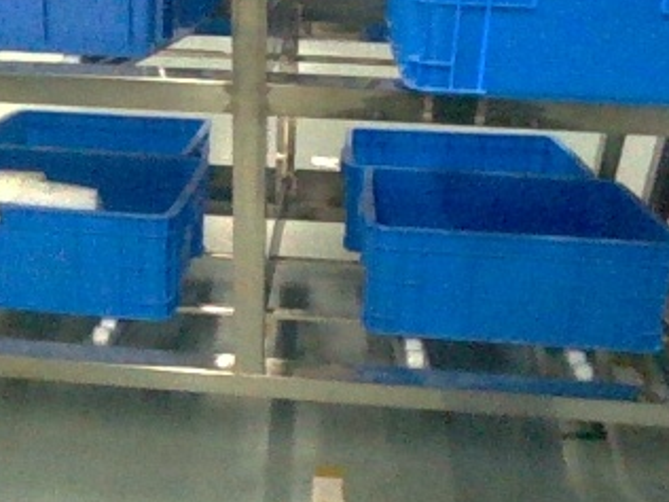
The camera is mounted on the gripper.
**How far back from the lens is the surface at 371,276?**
The surface at 371,276 sits about 1229 mm away.

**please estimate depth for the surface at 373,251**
Roughly 1205 mm from the viewpoint.

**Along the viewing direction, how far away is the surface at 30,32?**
The camera is 976 mm from the surface at 30,32.

